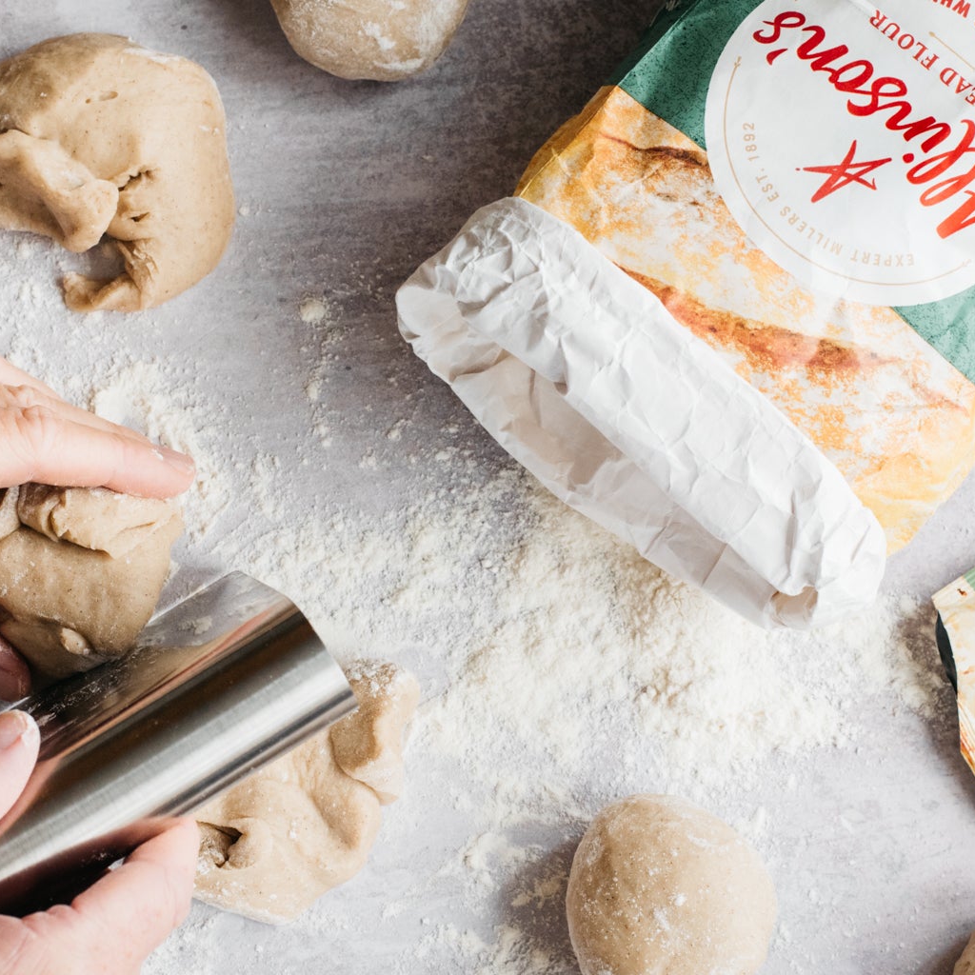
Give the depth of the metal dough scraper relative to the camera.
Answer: ~31.6cm.
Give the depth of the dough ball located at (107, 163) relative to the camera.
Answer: ~38.0cm.
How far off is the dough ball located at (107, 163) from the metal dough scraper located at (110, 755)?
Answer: ~16.6cm.
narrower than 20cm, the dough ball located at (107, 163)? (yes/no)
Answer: Yes.
